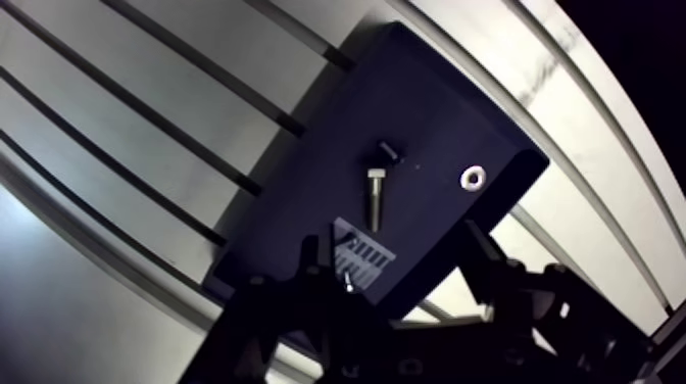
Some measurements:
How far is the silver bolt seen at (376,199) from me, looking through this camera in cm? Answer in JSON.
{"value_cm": 23.7}

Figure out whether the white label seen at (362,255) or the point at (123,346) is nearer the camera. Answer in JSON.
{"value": "white label seen at (362,255)"}

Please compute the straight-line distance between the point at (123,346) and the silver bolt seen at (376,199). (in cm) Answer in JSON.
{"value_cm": 27.2}

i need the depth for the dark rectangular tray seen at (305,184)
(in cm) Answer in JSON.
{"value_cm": 24.6}

